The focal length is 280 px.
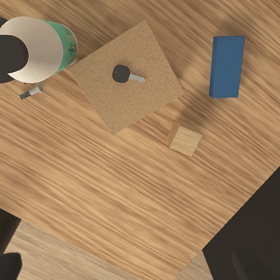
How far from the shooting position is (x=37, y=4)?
0.390 m

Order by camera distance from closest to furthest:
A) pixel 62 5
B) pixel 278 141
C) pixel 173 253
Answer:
1. pixel 62 5
2. pixel 278 141
3. pixel 173 253

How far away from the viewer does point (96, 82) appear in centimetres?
36.9

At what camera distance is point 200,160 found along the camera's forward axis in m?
0.489

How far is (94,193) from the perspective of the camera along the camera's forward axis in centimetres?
49.8

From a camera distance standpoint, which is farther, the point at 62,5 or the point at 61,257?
the point at 61,257

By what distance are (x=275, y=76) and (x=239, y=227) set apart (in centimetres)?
49.4

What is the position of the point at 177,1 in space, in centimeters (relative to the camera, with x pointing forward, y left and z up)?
(40.2, -5.3, 19.5)

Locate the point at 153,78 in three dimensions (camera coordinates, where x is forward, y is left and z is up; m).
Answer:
(0.373, -0.018, 0.080)

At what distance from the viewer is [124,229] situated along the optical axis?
0.528 meters

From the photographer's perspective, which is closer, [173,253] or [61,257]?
[173,253]

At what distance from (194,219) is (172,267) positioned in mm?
116

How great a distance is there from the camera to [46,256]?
5.128 ft

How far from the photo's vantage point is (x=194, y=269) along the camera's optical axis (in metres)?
1.659

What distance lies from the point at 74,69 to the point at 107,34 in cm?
8.7

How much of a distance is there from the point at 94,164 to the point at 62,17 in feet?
0.759

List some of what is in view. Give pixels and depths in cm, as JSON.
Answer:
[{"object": "box", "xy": [133, 93], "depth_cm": 37.7}, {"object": "key", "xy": [124, 74], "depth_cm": 36.5}, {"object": "bottle", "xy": [34, 49], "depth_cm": 25.2}, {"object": "cube", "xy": [183, 137], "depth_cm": 43.1}, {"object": "block", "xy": [226, 66], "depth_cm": 41.6}, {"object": "bolt", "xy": [31, 91], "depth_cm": 42.1}]

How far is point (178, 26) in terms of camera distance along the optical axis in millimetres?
414
